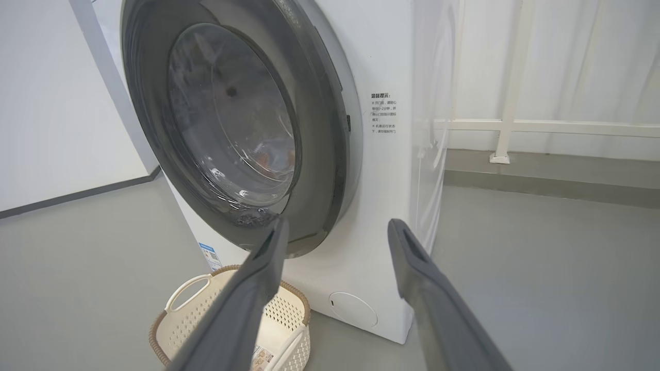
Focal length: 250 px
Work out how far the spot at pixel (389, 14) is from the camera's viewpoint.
0.239 metres
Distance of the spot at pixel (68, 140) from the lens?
1.305 metres
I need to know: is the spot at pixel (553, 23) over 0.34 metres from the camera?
yep
